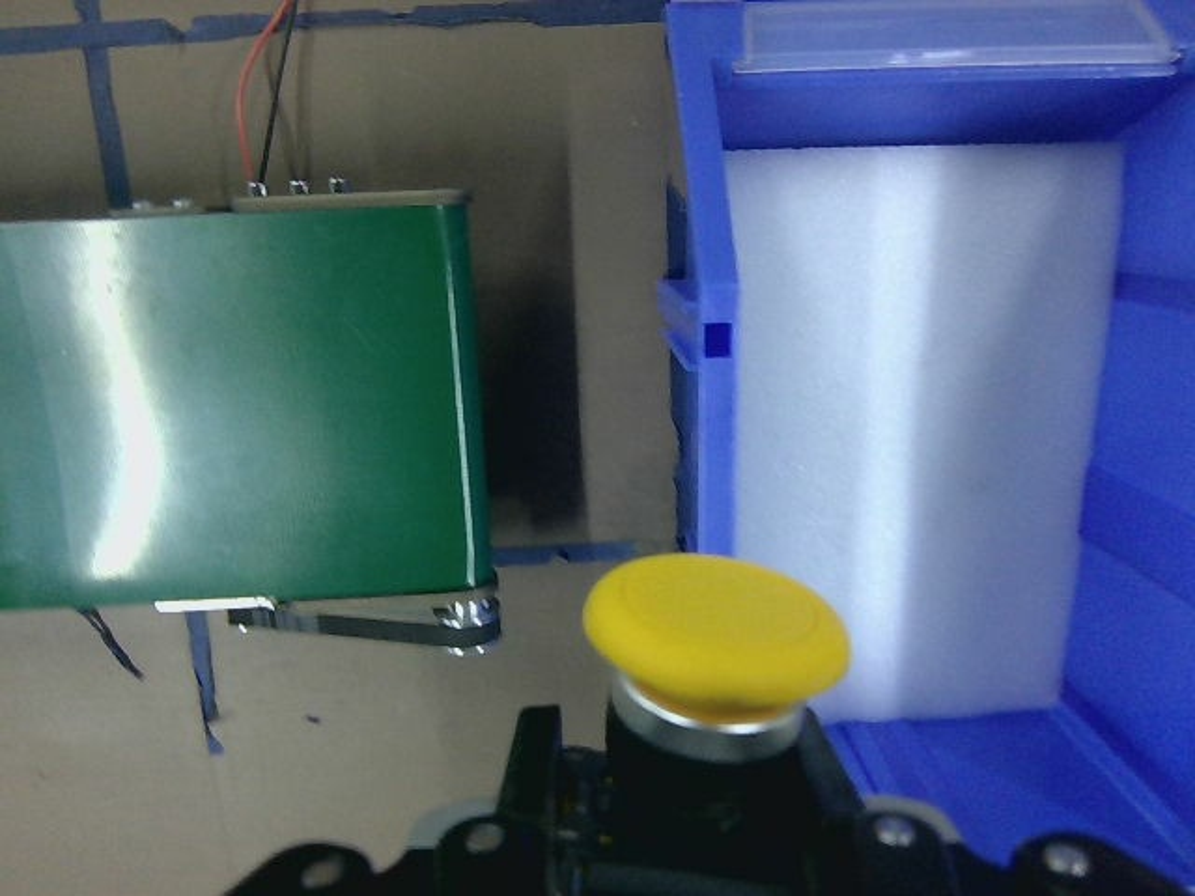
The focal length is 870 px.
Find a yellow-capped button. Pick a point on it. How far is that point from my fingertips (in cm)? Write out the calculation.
Where the fingertips would meet: at (665, 760), depth ≈ 16.0 cm
Yellow-capped button: at (729, 643), depth ≈ 13.8 cm
Forward = object depth − fingertip depth = 13.8 − 16.0 = -2.2 cm
Right of the fingertips ≈ 0.9 cm
Down from the fingertips ≈ -2.7 cm
Straight-line distance = √(forward² + right² + down²) = √((-2.2)² + 0.9² + (-2.7)²) = 3.6 cm
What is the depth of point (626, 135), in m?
0.37
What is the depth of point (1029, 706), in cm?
40.8
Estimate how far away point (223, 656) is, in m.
0.43
